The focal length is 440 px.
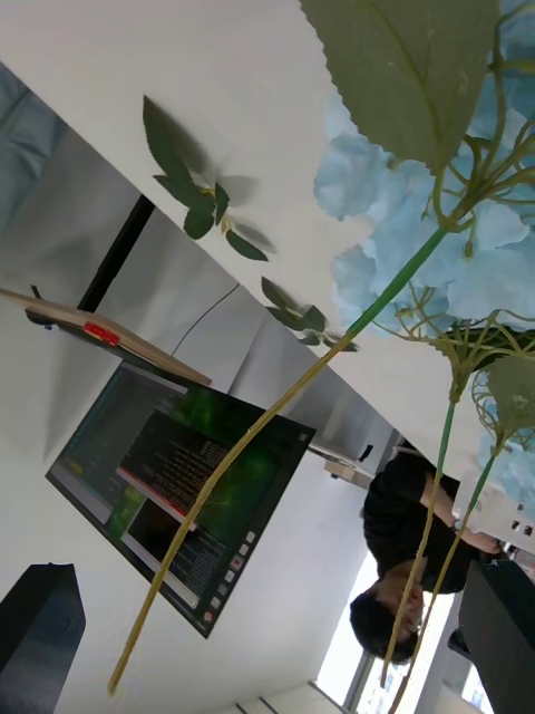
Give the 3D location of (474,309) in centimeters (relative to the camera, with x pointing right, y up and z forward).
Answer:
(10.2, 2.3, 20.8)

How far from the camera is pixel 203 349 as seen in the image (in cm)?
246.0

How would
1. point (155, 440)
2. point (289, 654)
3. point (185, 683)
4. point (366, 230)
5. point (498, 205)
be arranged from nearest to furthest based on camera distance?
1. point (498, 205)
2. point (366, 230)
3. point (155, 440)
4. point (185, 683)
5. point (289, 654)

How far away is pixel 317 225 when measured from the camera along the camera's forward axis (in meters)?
0.332

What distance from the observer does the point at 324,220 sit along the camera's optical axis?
0.321 m

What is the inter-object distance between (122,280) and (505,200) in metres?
1.995

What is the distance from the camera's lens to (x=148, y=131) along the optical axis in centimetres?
30.3

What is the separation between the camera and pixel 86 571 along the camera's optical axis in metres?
2.159

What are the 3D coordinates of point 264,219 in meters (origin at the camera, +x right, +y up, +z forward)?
(0.002, 0.114, 0.358)

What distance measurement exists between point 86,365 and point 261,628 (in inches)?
101.04

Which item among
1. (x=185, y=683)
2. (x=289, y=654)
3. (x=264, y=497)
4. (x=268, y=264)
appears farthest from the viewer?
(x=289, y=654)

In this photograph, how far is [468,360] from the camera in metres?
0.262

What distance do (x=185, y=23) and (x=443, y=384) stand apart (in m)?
0.464

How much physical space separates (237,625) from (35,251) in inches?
110.43

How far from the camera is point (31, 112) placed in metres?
1.387

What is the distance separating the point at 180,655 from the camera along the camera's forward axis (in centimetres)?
274.0

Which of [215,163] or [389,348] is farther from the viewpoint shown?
[389,348]

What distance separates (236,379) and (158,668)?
1.816 meters

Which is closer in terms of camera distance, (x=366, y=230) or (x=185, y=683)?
(x=366, y=230)

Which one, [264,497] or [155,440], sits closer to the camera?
[264,497]

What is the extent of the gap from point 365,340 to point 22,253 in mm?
1610

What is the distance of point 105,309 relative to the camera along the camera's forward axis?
1970 millimetres

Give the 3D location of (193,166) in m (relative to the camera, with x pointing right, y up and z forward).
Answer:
(-0.052, 0.147, 0.334)
